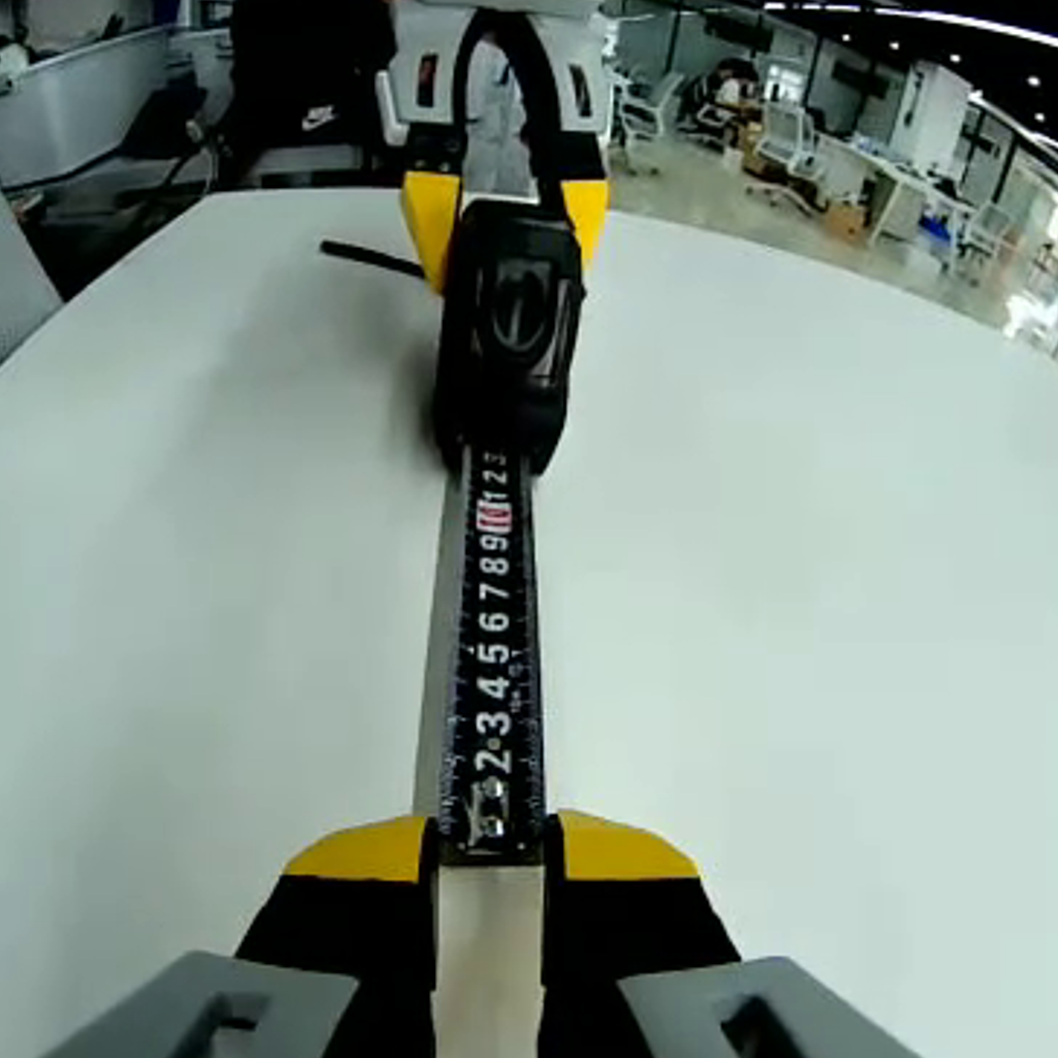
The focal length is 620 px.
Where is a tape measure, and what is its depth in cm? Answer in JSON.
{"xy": [492, 786], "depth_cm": 12.1}
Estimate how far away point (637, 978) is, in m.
0.054
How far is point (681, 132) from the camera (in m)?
4.393
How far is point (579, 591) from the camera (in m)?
0.184
